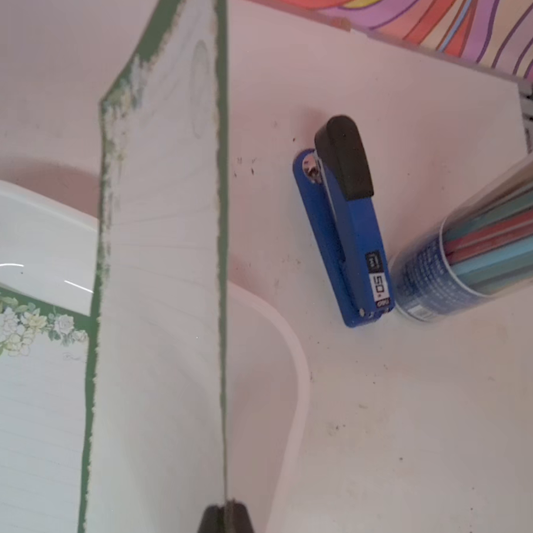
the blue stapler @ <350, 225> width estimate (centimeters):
5.3
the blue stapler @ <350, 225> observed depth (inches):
12.3
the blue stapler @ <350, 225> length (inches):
6.0
